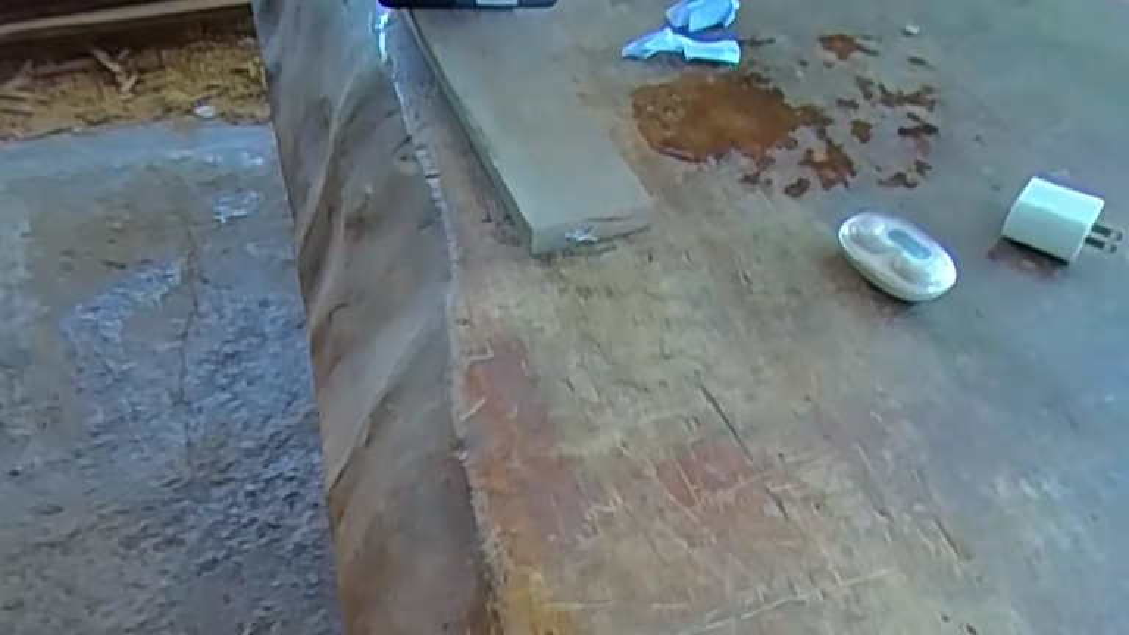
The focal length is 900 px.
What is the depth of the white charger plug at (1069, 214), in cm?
48.9
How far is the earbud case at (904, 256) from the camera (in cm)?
47.2
